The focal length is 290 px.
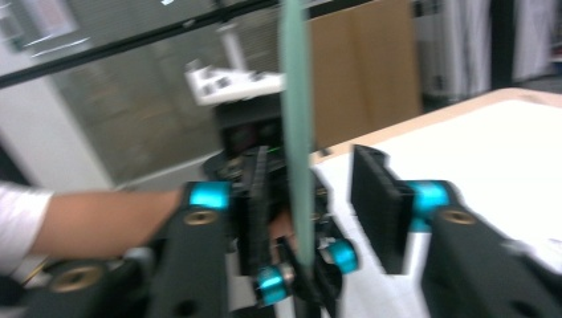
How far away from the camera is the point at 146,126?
2.520 meters

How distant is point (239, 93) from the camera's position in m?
0.183

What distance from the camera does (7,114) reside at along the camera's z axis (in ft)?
7.277

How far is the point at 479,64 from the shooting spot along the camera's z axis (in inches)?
46.88

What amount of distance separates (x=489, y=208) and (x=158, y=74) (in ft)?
8.368

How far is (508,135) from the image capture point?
432 millimetres

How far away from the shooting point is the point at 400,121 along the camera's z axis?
1988mm

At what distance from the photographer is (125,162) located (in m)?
2.597

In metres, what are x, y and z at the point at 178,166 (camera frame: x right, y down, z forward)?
(-0.964, 0.074, 2.696)

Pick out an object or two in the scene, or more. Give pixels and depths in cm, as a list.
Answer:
- white sleeve [20,221]: 34.3 cm

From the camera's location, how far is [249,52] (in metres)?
2.458

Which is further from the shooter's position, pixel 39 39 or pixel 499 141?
pixel 39 39

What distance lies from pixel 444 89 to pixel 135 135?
250.7cm

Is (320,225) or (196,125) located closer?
(320,225)

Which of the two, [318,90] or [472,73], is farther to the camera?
[318,90]

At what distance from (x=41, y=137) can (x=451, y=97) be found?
3172mm

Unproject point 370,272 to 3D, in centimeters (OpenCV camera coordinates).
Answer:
(8.8, 11.3, 28.4)

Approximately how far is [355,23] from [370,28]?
0.099 m
